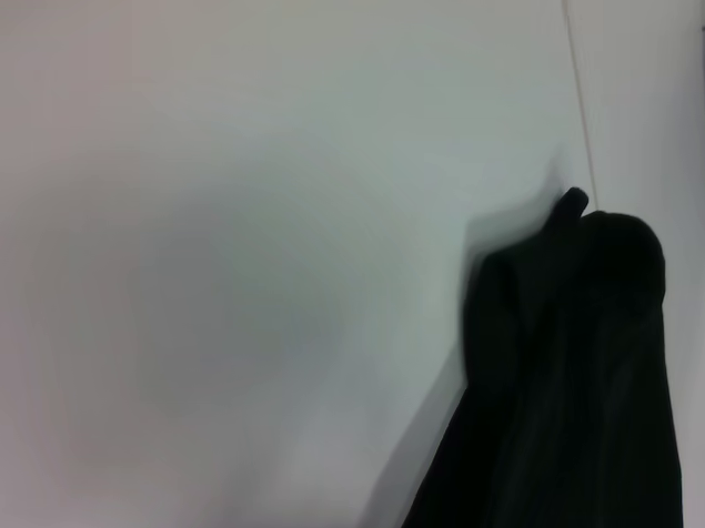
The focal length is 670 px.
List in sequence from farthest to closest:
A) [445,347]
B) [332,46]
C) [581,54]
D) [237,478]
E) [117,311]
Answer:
[581,54]
[445,347]
[332,46]
[237,478]
[117,311]

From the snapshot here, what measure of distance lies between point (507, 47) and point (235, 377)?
201mm

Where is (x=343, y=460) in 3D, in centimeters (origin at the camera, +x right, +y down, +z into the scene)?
(-0.2, 5.2, 17.8)

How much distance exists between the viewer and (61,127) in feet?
0.360

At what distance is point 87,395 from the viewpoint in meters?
0.113

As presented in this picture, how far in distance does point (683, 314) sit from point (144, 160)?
0.683 m

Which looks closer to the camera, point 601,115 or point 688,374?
point 601,115

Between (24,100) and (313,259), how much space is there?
0.079 metres

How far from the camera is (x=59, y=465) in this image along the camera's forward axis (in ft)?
0.357

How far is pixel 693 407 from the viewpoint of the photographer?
2.456 feet

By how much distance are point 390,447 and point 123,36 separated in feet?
0.438

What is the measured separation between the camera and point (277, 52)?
0.156 meters

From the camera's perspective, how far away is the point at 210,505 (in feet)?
0.450

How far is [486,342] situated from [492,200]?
0.188 feet

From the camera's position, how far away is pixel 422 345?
0.714 feet

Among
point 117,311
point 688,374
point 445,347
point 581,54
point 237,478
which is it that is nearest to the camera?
point 117,311

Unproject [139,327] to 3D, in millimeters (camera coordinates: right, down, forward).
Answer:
(-39, 12, 122)

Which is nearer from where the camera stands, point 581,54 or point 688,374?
point 581,54

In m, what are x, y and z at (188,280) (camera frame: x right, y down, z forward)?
(-0.032, 0.003, 0.132)

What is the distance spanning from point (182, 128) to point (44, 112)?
0.029 meters

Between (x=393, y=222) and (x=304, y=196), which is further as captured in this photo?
(x=393, y=222)

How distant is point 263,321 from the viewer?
152 mm

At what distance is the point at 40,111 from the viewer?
0.107 m
